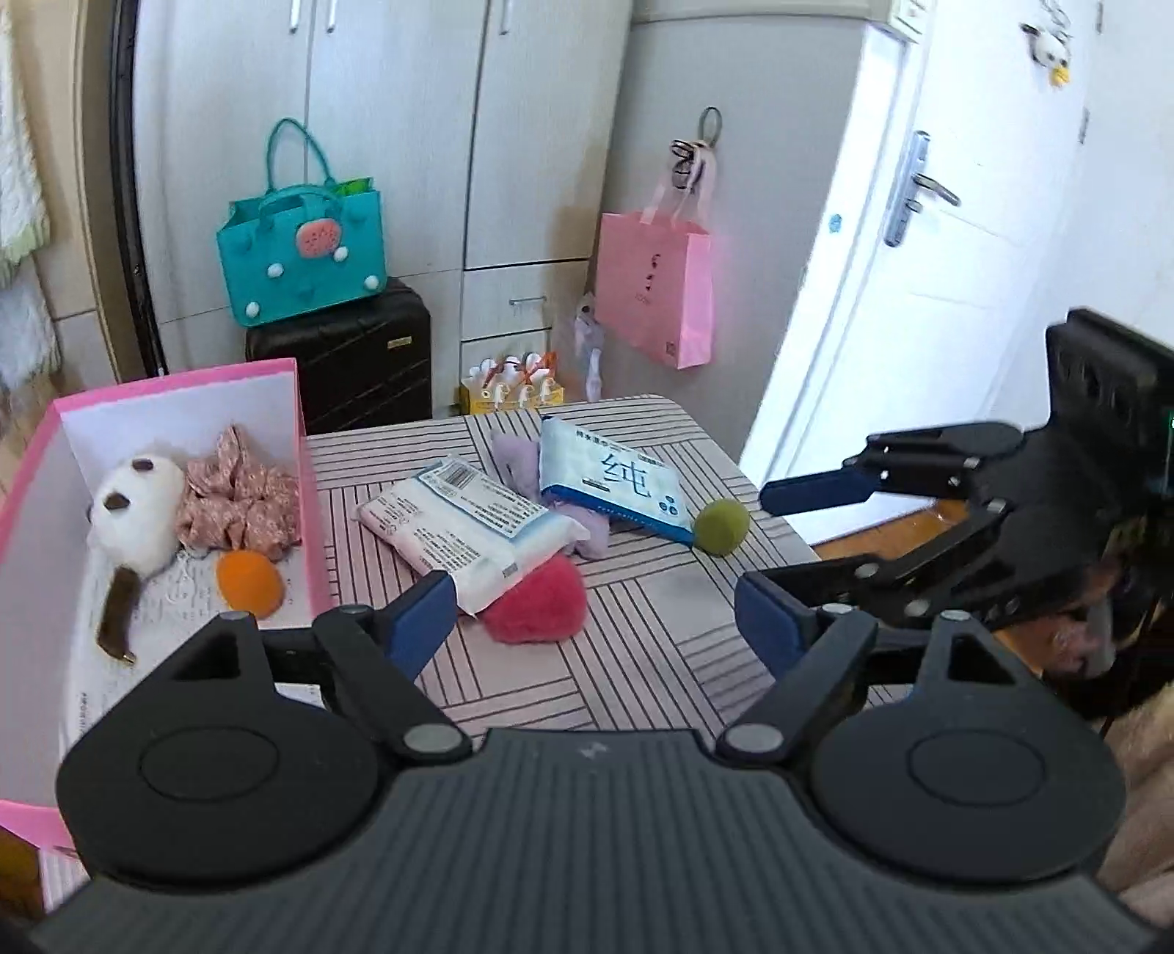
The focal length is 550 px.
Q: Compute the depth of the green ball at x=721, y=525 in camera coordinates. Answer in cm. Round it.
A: 39 cm or so.
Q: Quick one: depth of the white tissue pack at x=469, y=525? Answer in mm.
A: That's 341 mm.
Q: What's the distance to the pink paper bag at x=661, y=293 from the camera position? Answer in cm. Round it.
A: The depth is 101 cm.
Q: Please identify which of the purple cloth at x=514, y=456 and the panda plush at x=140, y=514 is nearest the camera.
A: The panda plush is in front.
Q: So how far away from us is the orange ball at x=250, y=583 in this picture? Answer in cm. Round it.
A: About 27 cm from the camera.
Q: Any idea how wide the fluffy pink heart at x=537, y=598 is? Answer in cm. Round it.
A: I'd estimate 6 cm.
